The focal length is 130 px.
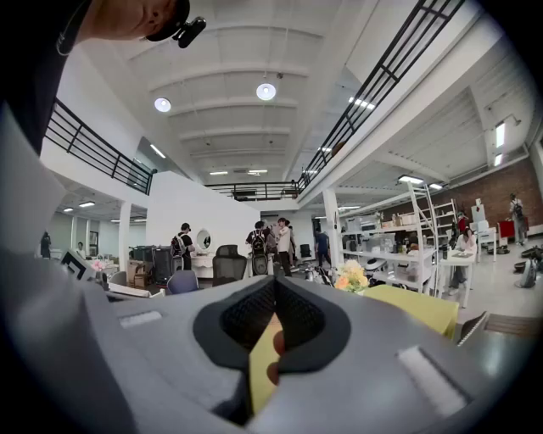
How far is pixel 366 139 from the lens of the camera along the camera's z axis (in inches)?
67.55

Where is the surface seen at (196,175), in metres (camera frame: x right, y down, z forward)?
(-4.747, -2.403, 7.100)

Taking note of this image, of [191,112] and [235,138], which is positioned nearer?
[191,112]

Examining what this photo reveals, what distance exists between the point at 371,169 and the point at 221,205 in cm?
430.2

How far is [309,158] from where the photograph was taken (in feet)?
22.653

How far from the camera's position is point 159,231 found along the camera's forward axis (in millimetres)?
3132

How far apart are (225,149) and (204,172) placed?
249.8 centimetres

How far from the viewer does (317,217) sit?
6469mm

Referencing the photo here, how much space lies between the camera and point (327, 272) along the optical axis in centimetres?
257.9

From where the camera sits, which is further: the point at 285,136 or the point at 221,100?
the point at 285,136

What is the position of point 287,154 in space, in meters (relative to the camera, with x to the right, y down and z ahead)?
(0.783, -3.354, 6.774)

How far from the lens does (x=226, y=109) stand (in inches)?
164.46

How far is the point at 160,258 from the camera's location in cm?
257.1

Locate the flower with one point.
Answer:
[350, 276]

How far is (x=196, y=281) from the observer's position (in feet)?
4.541

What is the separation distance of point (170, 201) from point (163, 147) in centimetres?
311.0

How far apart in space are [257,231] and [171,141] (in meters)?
6.055

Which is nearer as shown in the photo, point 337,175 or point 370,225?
point 370,225
